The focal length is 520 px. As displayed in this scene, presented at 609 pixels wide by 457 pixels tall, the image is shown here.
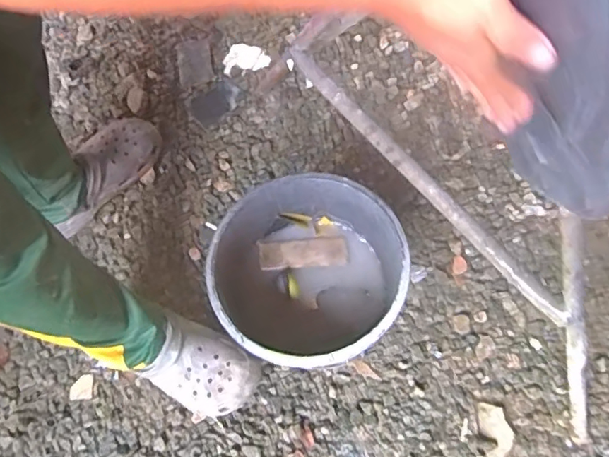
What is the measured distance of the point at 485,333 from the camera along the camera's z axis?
2.856ft

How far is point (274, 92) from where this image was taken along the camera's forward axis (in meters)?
1.039

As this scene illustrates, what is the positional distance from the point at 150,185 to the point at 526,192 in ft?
2.259

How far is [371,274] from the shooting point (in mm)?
810

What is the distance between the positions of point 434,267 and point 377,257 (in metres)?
0.151

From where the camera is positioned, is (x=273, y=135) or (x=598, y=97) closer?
(x=598, y=97)

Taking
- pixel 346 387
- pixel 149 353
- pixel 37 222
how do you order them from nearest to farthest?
1. pixel 37 222
2. pixel 149 353
3. pixel 346 387

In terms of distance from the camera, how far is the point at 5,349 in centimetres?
88.5

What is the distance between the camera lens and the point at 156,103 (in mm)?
1038

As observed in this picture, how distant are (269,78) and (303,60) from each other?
0.326 metres

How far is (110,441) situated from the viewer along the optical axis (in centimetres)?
82.4

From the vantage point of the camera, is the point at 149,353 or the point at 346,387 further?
the point at 346,387

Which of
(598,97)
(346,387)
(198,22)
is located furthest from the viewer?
(198,22)

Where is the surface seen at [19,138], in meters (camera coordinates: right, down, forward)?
(-0.384, -0.122, 0.687)

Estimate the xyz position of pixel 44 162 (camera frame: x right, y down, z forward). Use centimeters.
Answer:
(-38.5, -9.7, 75.8)

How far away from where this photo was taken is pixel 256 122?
3.358 feet

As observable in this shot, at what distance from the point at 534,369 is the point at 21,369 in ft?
2.769

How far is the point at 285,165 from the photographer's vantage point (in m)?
0.986

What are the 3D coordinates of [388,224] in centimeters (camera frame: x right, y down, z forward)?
(11.5, -0.6, 71.5)

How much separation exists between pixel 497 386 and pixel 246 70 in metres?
0.749

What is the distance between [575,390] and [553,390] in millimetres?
145

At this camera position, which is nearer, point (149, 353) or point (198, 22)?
point (149, 353)

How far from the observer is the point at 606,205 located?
1.449 feet
